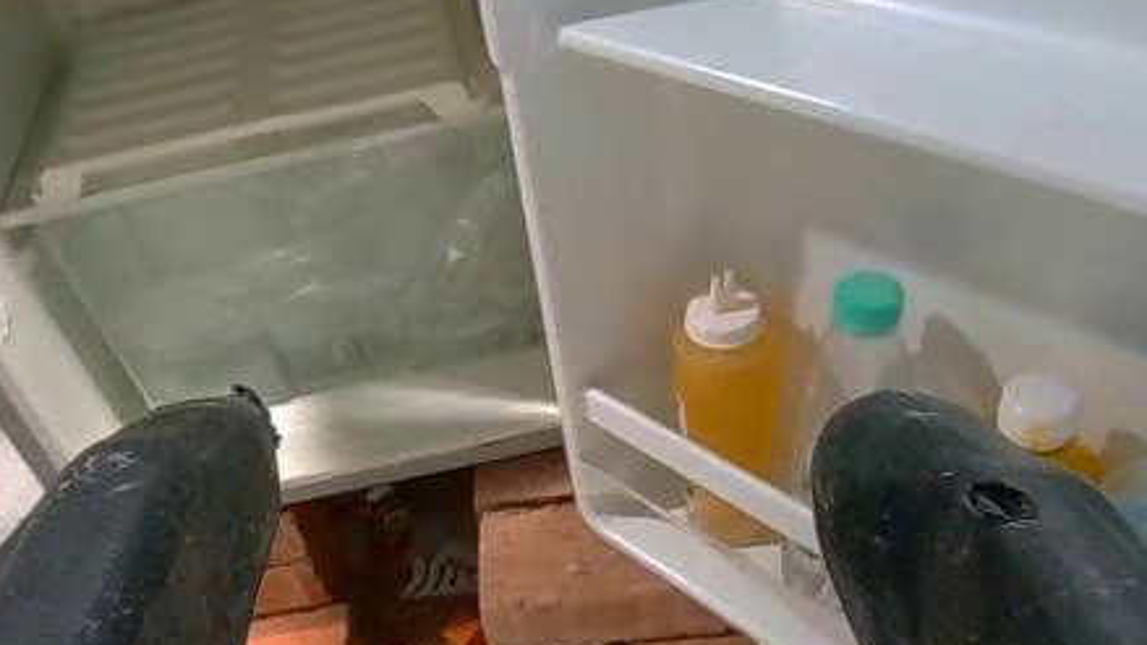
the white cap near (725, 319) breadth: 37mm
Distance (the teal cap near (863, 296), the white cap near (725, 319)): 84mm
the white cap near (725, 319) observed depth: 542mm
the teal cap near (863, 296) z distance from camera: 473mm
